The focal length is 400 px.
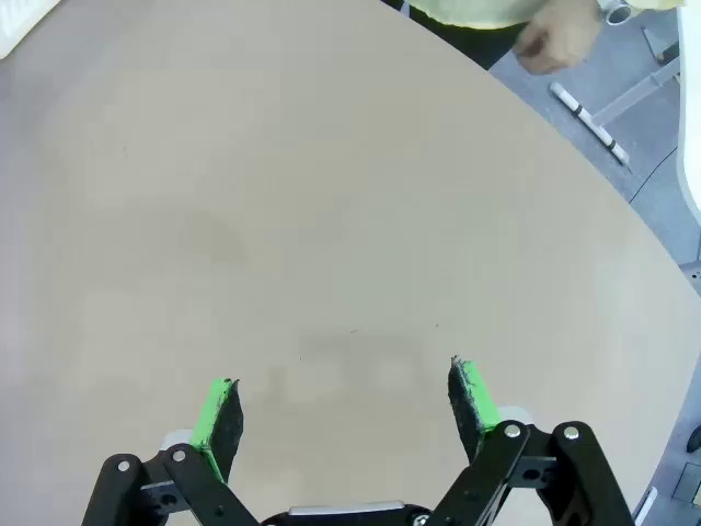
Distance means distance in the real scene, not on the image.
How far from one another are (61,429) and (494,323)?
0.337 meters

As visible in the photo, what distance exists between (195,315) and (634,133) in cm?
186.8

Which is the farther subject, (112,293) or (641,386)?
(641,386)

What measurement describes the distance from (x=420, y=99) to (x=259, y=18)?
159mm

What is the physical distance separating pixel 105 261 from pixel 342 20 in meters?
0.279

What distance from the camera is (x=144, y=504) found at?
8.0cm

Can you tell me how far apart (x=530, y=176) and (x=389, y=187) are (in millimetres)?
131

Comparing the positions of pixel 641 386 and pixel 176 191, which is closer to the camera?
pixel 176 191

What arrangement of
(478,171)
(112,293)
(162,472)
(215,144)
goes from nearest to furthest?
(162,472), (112,293), (215,144), (478,171)

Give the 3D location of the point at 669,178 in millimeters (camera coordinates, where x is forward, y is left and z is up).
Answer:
(1355, -1487, 436)

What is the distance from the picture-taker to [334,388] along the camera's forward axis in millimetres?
257

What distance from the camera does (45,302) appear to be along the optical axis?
228 millimetres

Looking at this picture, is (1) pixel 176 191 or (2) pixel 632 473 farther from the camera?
(2) pixel 632 473

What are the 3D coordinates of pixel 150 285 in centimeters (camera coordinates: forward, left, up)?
(24.5, 13.6, -0.9)

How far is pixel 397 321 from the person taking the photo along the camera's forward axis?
270 millimetres

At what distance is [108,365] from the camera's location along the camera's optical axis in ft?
0.763

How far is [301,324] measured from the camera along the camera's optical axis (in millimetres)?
259

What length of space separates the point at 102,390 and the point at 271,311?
0.136 m

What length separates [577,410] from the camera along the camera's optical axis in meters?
0.286

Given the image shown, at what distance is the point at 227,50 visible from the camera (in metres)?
0.278

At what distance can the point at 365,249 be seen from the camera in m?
0.274

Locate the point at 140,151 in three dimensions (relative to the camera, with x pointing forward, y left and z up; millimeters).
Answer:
(255, 156, 90)

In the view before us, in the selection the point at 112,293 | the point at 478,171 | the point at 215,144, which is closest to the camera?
the point at 112,293
